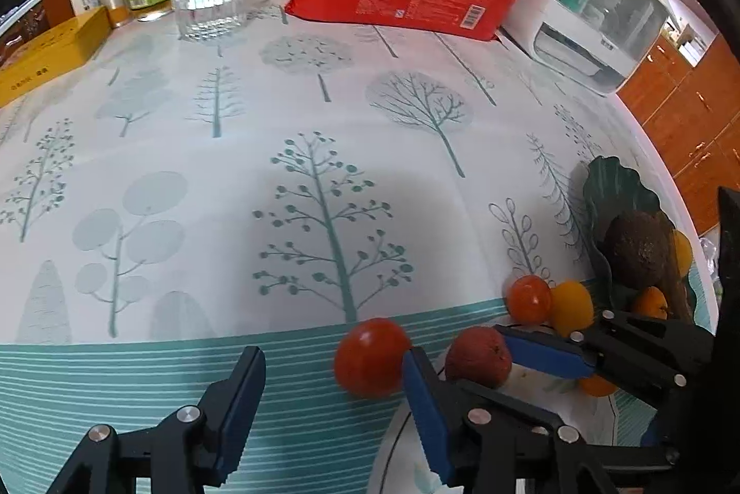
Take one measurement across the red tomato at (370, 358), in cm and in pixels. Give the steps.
True span ≈ 3.5 cm
Opposite edges: (360, 396), (382, 318)
Apparent span = √((382 - 360)² + (396 - 318)²) = 81 px
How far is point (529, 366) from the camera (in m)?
0.127
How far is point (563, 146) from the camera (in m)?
0.240
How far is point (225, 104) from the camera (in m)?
0.202
